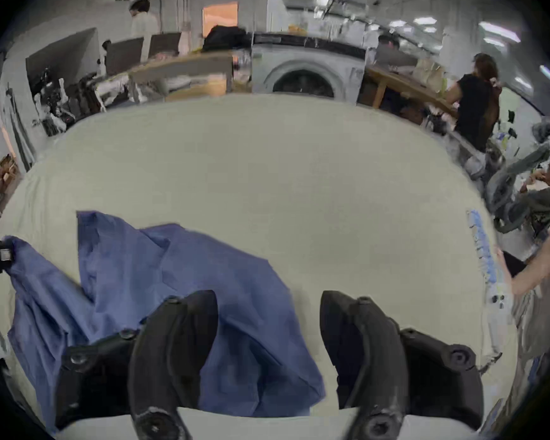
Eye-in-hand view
In the comparison between the surface at (322, 206) and the surface at (397, 176), the closer to the camera is the surface at (322, 206).
Of the pair the surface at (142, 209) and the surface at (368, 269), the one farther out is the surface at (142, 209).
The Euclidean distance from the surface at (231, 94) to the surface at (368, 269) measures 69.8 cm.
Comparing the surface at (231, 94) and the surface at (223, 64), the more distant object is the surface at (223, 64).
The surface at (360, 83) is at a depth of 68.7 cm.
